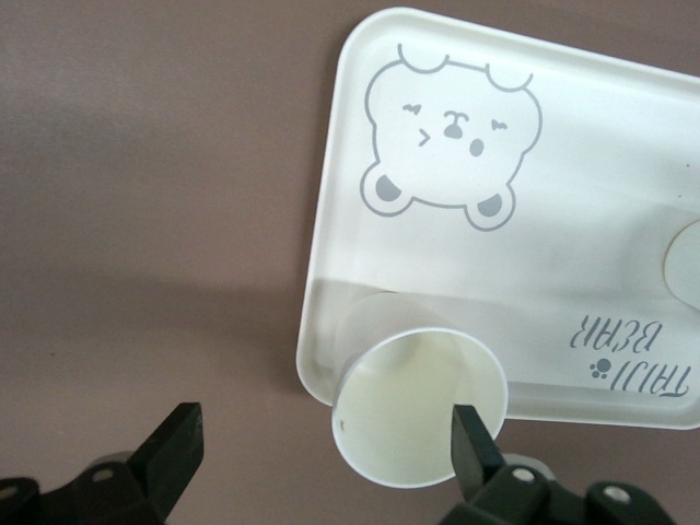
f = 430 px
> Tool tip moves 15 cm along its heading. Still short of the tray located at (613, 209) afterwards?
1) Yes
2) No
2)
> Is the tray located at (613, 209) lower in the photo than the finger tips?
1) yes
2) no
2)
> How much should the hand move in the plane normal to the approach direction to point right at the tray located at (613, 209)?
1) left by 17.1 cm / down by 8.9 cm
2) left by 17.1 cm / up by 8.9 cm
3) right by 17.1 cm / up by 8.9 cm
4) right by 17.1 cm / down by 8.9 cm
3)
